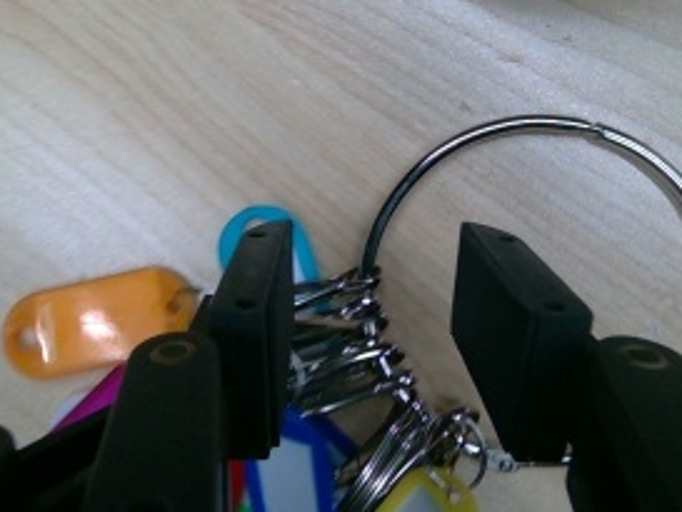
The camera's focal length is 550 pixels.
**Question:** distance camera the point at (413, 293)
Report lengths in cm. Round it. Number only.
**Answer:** 14

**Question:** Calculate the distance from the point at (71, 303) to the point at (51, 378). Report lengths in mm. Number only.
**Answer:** 19

